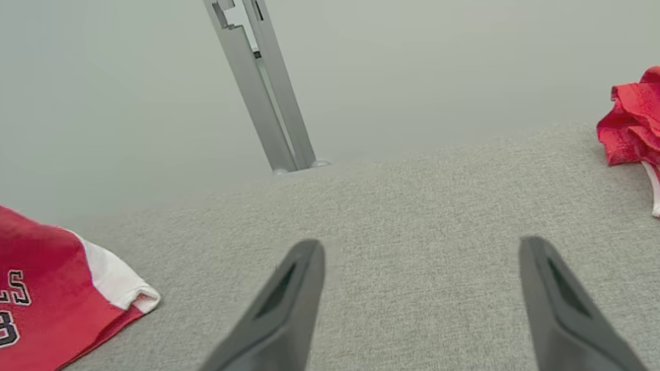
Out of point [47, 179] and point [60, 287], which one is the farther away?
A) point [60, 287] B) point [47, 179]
B)
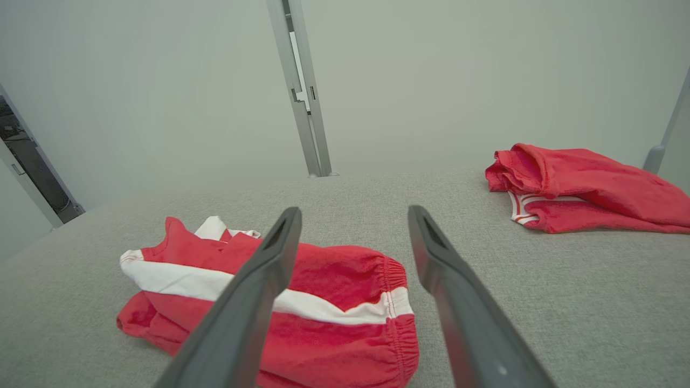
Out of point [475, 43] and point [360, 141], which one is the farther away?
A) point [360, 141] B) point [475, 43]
A)
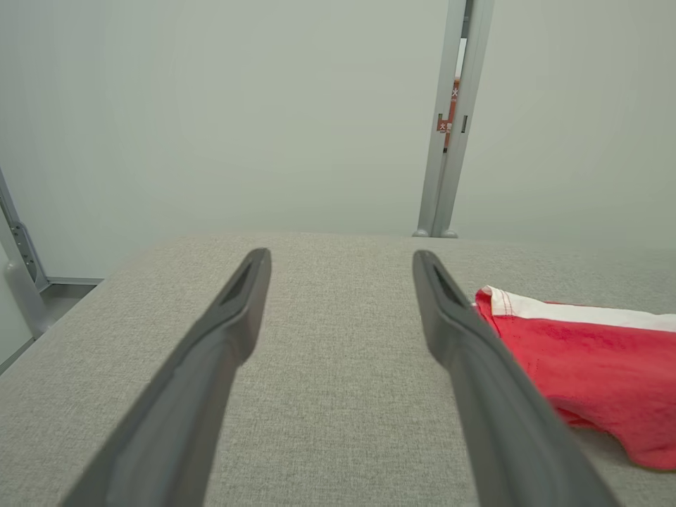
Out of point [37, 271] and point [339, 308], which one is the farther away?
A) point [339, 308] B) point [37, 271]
B)
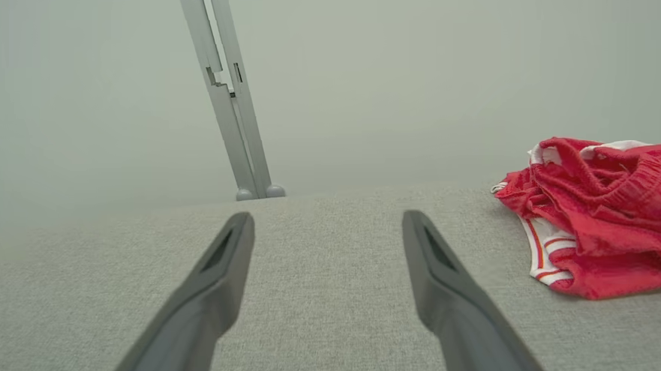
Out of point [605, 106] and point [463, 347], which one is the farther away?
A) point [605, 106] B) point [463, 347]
A)
